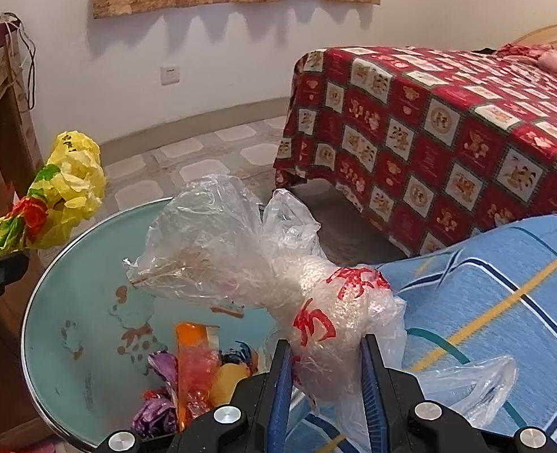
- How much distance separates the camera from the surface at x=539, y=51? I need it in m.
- 1.560m
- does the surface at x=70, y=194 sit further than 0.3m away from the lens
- No
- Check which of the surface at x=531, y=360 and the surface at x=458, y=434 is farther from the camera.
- The surface at x=531, y=360
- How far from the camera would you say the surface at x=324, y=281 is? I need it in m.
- 0.121m
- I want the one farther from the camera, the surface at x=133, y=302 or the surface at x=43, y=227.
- The surface at x=133, y=302
